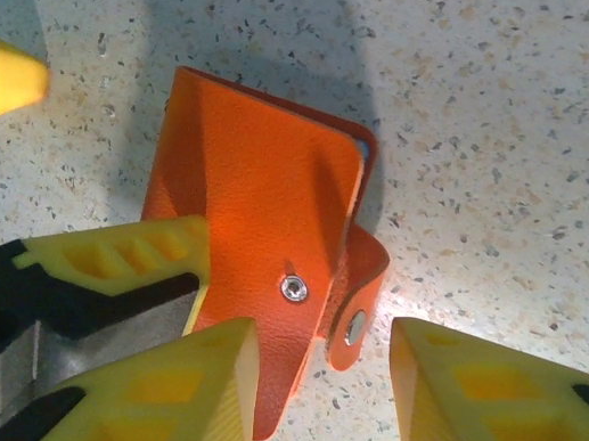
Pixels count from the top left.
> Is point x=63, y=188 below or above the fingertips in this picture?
above
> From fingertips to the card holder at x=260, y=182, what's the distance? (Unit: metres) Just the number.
0.052
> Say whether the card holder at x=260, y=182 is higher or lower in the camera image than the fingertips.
higher
